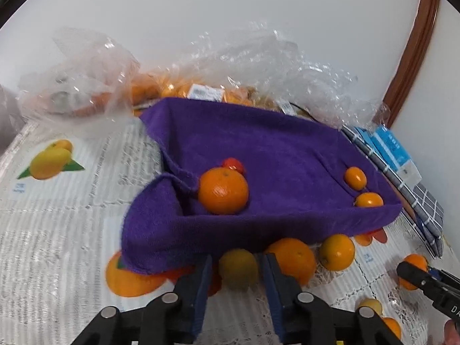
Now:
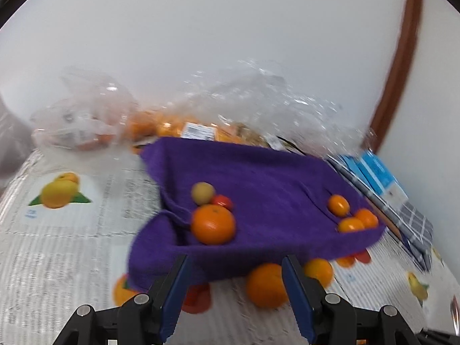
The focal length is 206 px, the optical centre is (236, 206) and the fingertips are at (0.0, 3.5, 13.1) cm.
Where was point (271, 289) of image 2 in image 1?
[294, 267]
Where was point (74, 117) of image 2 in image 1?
[67, 78]
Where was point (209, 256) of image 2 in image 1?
[218, 228]
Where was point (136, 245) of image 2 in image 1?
[133, 216]
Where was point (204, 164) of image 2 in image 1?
[211, 125]
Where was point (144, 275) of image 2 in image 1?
[142, 251]
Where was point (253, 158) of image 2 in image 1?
[265, 122]
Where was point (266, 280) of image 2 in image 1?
[287, 257]
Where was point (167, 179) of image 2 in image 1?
[170, 139]
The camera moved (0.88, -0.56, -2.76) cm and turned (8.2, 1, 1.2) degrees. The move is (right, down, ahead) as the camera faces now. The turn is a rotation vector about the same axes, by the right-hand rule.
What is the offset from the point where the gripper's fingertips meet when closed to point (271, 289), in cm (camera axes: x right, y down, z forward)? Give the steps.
Match in image 1: (294, 267)
Lens distortion: small
Without the rotation = (294, 267) rotated by (-8.2, -1, -1.2) degrees = (295, 299)
Shift in x = 295 - 271 = 24 px
Pixels from centre = 295 - 236 = 59 px
Depth = (focal length * move right - pixels from centre * move ahead) / shift = (206 * 0.88 - 59 * (-2.76)) / 24 = (181.28 - (-162.84)) / 24 = 344.12 / 24 = 14.3 cm
Right of the camera ≈ 2.6 cm
Down from the camera ≈ 6.2 cm
From the fingertips = (right, down, depth) - fingertips = (2.6, 6.2, 14.3) - (0.0, 3.5, 13.1) = (2.6, 2.7, 1.2) cm
Is that point where the fingertips would close? no
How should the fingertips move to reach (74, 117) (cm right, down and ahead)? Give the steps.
Match in image 1: (67, 78)
Lens distortion: too large to triangulate
Estimated depth ≈ 18.2 cm
Right of the camera ≈ -20.6 cm
Down from the camera ≈ -11.3 cm
From the fingertips = (right, down, depth) - fingertips = (-20.6, -11.3, 18.2) - (0.0, 3.5, 13.1) = (-20.6, -14.8, 5.1) cm
Is that point where the fingertips would close? no
